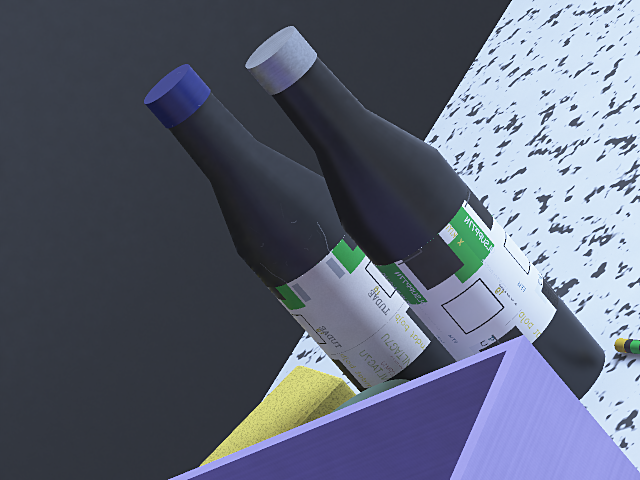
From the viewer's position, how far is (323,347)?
1.235m

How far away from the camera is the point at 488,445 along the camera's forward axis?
792 mm

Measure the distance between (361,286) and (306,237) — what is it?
40mm

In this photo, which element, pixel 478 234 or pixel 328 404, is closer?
pixel 478 234

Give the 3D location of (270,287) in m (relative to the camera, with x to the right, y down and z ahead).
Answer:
(-0.026, 0.025, 1.221)

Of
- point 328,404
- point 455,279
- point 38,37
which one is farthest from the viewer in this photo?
point 38,37

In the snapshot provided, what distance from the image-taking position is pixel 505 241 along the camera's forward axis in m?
1.146

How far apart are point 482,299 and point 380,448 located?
0.864 ft

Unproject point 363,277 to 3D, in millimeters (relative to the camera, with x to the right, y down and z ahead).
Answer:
(22, 19, 1210)

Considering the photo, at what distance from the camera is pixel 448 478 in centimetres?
88.0

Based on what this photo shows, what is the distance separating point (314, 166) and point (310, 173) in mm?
700

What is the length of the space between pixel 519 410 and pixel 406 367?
41.4 centimetres

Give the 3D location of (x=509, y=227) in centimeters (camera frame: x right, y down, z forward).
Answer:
(11.2, -0.7, 138.6)

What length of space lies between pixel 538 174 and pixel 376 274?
23.6 cm

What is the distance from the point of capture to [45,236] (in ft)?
5.590

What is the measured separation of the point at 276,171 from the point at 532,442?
41.3cm

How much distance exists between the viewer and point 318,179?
1212 mm

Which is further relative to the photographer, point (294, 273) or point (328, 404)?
point (328, 404)

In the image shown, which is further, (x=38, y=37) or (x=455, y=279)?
(x=38, y=37)

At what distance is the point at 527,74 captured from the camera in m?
1.567

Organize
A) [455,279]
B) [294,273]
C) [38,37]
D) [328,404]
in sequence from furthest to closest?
[38,37], [328,404], [294,273], [455,279]

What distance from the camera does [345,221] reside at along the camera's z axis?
1.134 meters

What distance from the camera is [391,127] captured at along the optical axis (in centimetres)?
112.8
